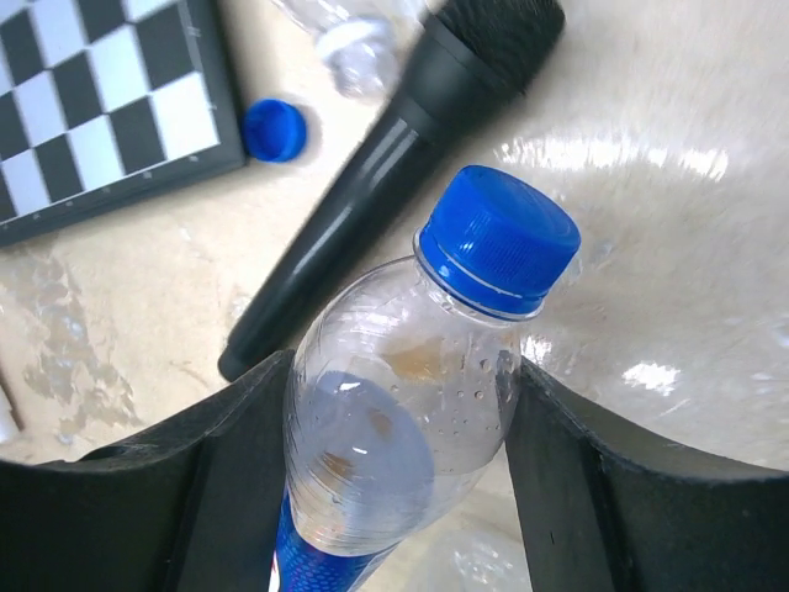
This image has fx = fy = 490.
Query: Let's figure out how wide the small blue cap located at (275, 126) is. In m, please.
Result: 0.033 m
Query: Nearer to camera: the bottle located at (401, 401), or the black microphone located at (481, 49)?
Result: the bottle
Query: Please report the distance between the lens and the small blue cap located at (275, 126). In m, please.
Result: 0.241 m
